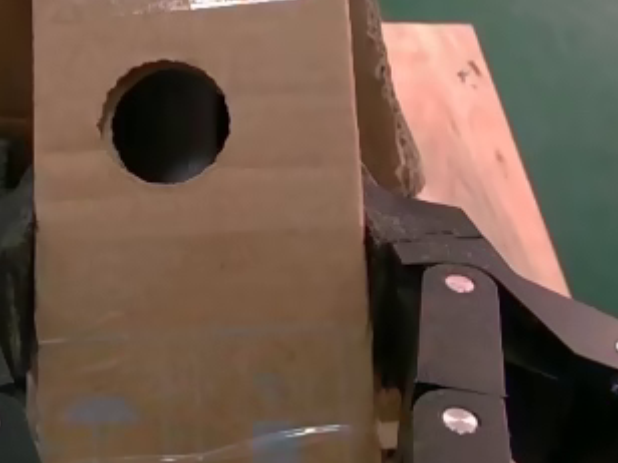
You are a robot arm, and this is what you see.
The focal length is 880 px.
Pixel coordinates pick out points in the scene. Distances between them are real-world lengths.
How far is pixel column 71, row 121 located from pixel column 189, row 41? Tell me briefly.
It's about 22 millimeters.
Estimate the distance between the camera and pixel column 189, row 41. Tell me briefly.
Close to 135 millimeters.
Give me the depth of pixel column 330, row 13. Tell me briefly.
About 138 millimeters.
Report the point-to-point distance between pixel column 360, row 297 and pixel column 330, row 13. Tell me briefly.
Around 44 millimeters.
